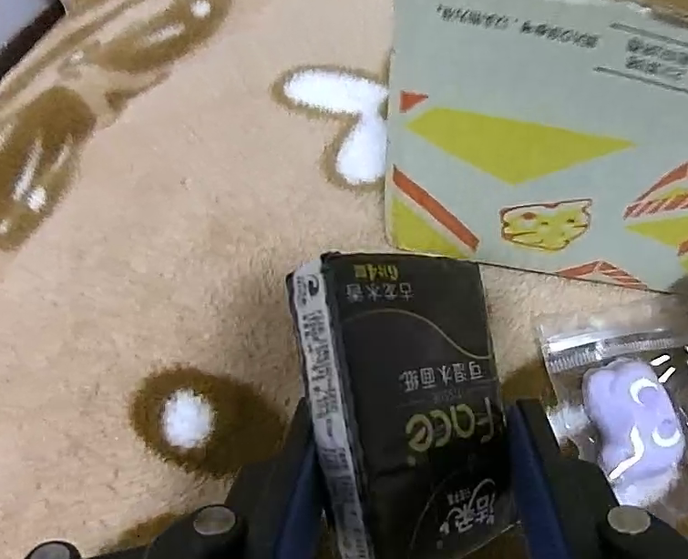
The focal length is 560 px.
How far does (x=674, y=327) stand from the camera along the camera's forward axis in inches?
6.73

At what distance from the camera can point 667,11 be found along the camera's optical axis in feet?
0.300

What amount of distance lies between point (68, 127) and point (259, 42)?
107 mm

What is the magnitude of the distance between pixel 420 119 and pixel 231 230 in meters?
0.094

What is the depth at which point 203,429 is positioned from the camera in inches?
6.70

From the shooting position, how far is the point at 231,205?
0.697 ft

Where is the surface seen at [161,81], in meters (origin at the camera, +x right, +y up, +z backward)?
(-0.094, 0.098, -0.261)

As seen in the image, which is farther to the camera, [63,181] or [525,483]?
[63,181]

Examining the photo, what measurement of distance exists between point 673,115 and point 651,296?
0.087 m

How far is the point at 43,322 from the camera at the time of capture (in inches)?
7.79

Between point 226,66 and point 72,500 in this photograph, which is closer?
point 72,500

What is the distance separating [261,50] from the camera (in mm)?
263

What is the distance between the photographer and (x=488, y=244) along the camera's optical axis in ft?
0.582

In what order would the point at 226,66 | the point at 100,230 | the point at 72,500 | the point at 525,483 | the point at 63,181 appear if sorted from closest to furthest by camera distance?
the point at 525,483, the point at 72,500, the point at 100,230, the point at 63,181, the point at 226,66

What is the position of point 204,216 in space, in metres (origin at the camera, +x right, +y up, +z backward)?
(-0.054, 0.024, -0.211)

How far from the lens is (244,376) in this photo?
0.177 meters

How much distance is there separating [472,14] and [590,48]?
0.027 m

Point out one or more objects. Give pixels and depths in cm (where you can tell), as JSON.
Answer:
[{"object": "black tissue pack", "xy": [401, 367], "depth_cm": 10.3}, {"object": "box", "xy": [610, 150], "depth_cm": 13.0}, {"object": "clear bag", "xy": [638, 421]}, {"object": "round beige rug", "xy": [63, 313], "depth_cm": 19.8}]
